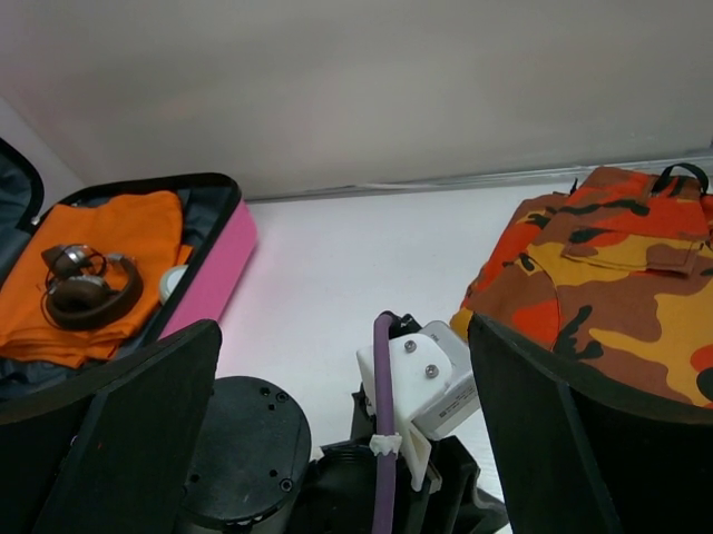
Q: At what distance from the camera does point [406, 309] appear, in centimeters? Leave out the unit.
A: 57.0
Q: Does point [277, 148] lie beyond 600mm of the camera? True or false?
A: true
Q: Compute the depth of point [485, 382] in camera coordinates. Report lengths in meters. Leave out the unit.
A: 0.131
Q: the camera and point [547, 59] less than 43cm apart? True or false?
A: false
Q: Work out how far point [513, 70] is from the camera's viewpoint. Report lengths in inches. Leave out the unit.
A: 23.6
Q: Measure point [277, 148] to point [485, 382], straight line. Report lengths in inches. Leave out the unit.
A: 28.4
